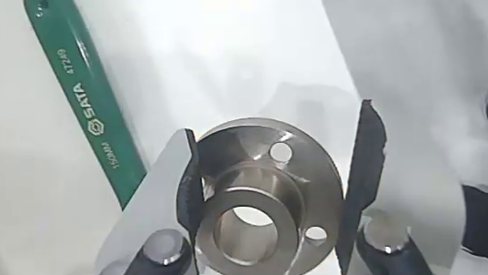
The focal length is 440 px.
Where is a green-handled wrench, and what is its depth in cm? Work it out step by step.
Location: (78, 77)
Endpoints: (66, 99), (108, 78)
Apparent size = sqrt((108 - 66)^2 + (99 - 78)^2) = 47 px
Physical size ≈ 2.1 cm
Depth = focal length * physical size / apparent size = 440 * 2.1 / 47 = 19.7 cm
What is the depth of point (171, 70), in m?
0.193
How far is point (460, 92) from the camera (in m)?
0.776
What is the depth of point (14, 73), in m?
0.207
